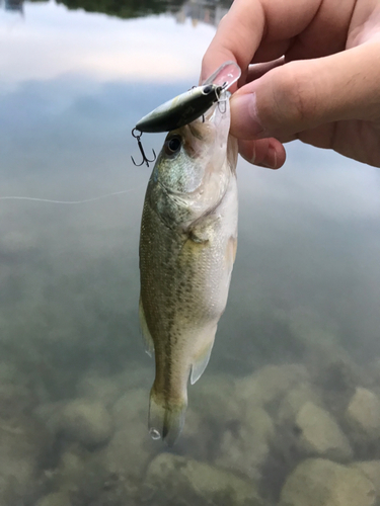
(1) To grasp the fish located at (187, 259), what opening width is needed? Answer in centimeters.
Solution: Just about 3.6 cm.
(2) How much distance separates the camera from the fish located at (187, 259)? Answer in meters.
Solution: It's 0.172 m away.
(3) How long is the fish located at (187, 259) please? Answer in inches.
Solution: 5.3 in, roughly.
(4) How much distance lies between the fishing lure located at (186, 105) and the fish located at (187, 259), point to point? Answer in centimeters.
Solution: 5.6 cm or so.
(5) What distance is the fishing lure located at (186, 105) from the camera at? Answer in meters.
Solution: 0.147 m or so.
